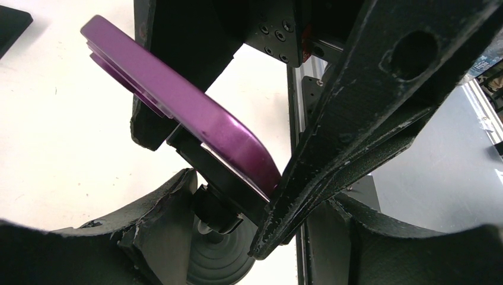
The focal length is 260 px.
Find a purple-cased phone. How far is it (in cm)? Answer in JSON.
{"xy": [173, 98], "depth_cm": 6.8}
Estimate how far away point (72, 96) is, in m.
0.351
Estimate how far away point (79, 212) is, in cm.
28.5
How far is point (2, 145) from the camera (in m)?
0.296
